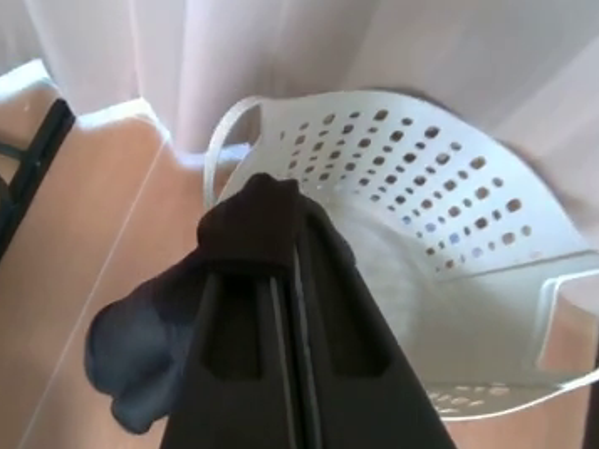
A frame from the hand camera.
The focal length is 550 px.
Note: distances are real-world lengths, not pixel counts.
point [512, 72] to point [531, 210] dist: 20.0 cm.
proximity winner point [467, 295] vs point [531, 210]: Point [531, 210].
farthest of point [358, 193] and point [512, 72]: Point [358, 193].
point [490, 186] distance from lens: 75.4 cm.
point [455, 96] distance to camera: 67.8 cm.
